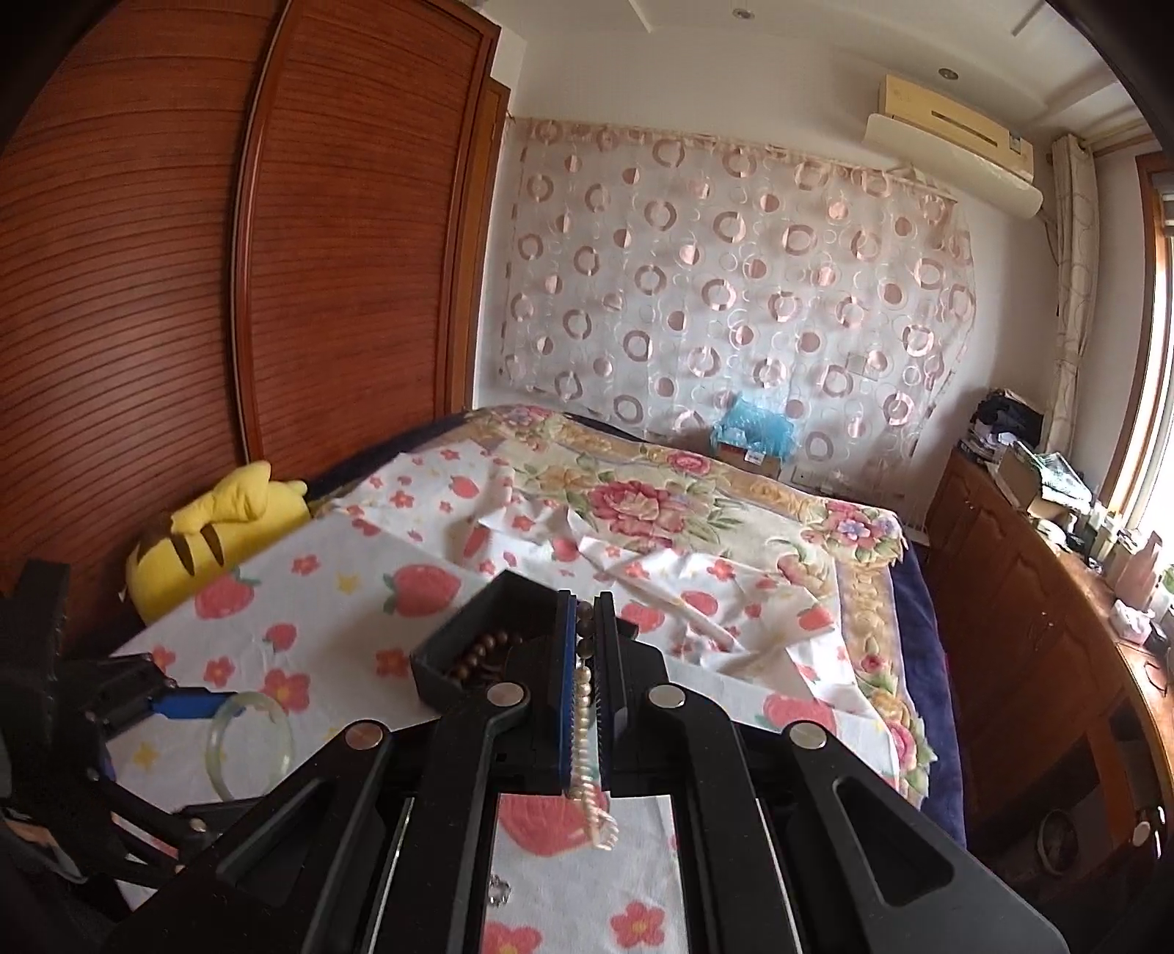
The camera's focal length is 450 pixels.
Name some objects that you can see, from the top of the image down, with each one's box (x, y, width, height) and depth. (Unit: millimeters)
1. patterned curtain: [498, 120, 478, 386]; 1881 mm
2. blue plastic bag: [710, 394, 85, 67]; 1954 mm
3. black box: [409, 570, 229, 143]; 384 mm

